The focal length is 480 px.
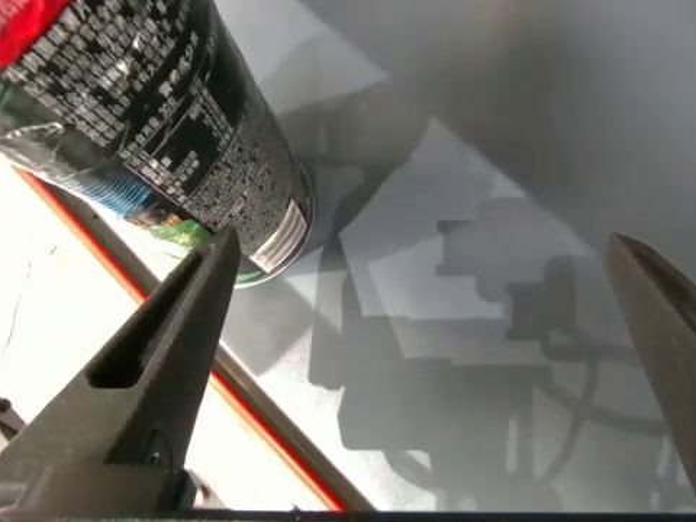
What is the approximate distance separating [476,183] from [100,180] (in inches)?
6.49

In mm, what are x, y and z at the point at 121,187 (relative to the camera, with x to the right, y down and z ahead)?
(-49, -16, 107)

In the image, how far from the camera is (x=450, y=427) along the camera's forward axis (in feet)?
0.64

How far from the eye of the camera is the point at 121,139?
9.5 centimetres

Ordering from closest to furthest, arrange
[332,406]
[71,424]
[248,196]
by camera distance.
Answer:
[71,424]
[248,196]
[332,406]

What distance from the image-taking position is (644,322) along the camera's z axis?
0.10m

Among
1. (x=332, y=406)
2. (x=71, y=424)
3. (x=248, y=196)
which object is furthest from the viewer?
(x=332, y=406)

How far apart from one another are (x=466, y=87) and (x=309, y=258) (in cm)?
11.6

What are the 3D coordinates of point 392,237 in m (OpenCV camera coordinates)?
(0.021, -0.011, 0.218)

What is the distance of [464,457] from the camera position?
19.2 cm

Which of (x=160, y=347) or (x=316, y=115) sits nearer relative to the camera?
(x=160, y=347)

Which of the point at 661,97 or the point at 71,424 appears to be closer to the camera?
the point at 71,424

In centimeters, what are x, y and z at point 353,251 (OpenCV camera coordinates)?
(0.3, -0.4, 21.8)

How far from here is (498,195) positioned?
0.22 meters

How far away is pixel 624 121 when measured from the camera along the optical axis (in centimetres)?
22.2

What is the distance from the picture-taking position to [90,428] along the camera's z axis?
0.07 m

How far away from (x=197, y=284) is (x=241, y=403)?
0.12 meters

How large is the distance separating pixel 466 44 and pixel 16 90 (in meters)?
0.22

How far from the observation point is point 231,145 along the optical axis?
124mm

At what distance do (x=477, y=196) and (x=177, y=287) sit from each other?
15.7 centimetres

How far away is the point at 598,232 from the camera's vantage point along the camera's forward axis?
0.21m

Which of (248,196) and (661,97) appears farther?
(661,97)
